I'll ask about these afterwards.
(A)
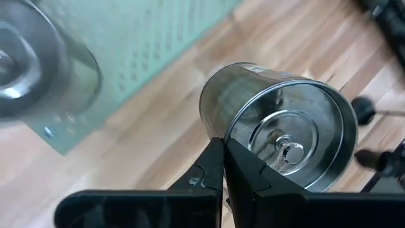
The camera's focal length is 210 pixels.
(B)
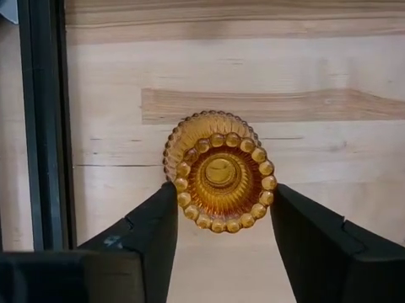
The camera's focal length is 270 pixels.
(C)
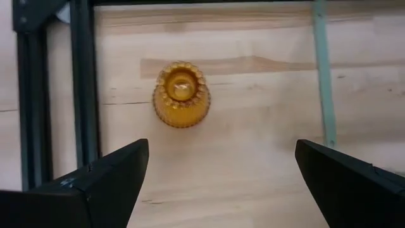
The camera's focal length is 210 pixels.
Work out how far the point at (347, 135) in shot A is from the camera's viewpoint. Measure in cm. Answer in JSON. {"estimate_cm": 12.4}
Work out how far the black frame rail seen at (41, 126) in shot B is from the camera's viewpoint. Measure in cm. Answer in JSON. {"estimate_cm": 17.1}
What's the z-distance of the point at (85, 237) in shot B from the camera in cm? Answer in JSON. {"estimate_cm": 19.3}
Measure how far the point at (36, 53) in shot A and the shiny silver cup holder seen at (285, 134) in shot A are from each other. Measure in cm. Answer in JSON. {"estimate_cm": 15.0}
